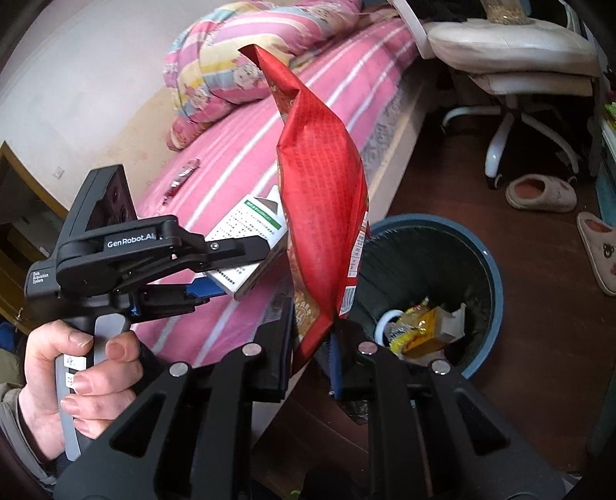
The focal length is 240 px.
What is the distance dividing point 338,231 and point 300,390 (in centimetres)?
64.4

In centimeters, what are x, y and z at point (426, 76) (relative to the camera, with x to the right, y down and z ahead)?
(47.2, -68.9, 68.6)

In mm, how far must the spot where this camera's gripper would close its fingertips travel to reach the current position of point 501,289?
240

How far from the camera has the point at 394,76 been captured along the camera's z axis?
1.644ft

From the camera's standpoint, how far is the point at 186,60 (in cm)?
54.8

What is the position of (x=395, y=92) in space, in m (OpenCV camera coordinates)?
(0.232, -0.413, 0.505)

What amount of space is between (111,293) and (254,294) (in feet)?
0.726

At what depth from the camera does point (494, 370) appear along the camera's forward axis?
34.6 cm

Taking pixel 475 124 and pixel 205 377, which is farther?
pixel 475 124

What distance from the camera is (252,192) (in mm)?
347

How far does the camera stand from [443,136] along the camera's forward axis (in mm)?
793

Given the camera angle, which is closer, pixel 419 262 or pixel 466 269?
pixel 466 269

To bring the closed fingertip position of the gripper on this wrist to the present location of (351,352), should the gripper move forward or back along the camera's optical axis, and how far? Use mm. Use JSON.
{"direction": "back", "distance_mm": 49}

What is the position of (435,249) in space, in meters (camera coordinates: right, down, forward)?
(0.211, 0.004, 0.358)

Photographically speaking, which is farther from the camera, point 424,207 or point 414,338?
point 424,207

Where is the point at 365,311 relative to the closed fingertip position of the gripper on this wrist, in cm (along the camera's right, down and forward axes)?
(11.4, 9.5, 33.3)

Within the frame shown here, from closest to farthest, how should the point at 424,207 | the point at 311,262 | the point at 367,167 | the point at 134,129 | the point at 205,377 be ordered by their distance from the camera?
the point at 205,377, the point at 311,262, the point at 367,167, the point at 424,207, the point at 134,129

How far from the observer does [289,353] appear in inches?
3.38

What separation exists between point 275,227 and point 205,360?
23.6cm

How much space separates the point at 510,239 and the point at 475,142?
45.3 cm

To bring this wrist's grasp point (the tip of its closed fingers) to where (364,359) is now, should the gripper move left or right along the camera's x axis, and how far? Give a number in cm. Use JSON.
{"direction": "right", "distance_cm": 1.8}

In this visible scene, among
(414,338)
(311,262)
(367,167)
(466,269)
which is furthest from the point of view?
(367,167)

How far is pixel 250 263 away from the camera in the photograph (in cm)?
16.1

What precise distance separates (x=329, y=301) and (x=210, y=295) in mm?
128

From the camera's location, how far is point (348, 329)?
91 millimetres

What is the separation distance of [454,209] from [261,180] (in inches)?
22.69

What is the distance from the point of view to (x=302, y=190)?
9.3cm
